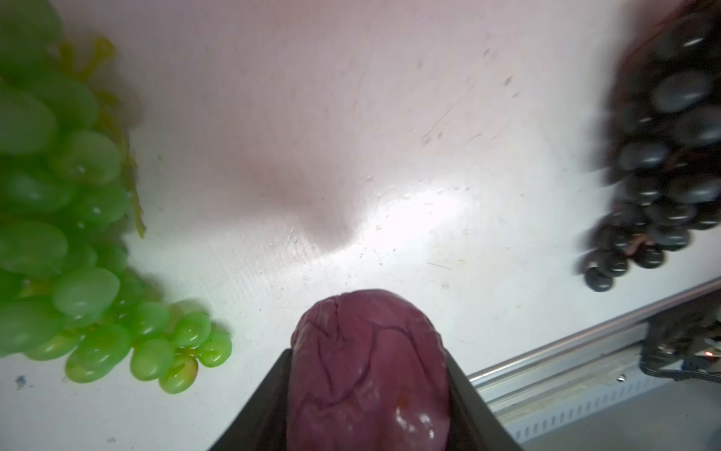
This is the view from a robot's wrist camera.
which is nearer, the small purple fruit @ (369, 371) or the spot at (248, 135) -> the small purple fruit @ (369, 371)
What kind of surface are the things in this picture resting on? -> They are on a shiny, whitish tabletop with some marks and scuffs.
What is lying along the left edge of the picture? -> It is a bunch of green grapes.
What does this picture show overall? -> A gripper's dark fingers are around a wrinkled, purplish-red rounded object above a pale surface, with a bunch of green grapes on one side and a bunch of black grapes on the other.
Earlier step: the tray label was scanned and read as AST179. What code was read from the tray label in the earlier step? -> The tray label was read as AST179.
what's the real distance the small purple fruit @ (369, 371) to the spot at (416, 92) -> around 4.9 inches
